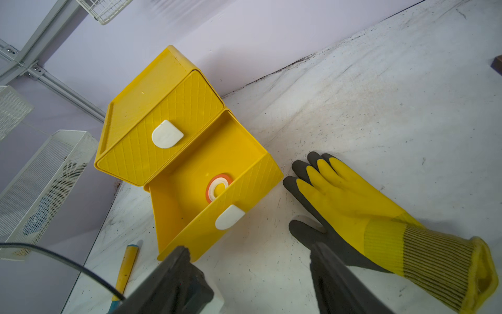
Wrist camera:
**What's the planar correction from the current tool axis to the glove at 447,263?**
184 millimeters to the right, 70 millimeters down.

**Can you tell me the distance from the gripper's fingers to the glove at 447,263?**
202 millimeters.

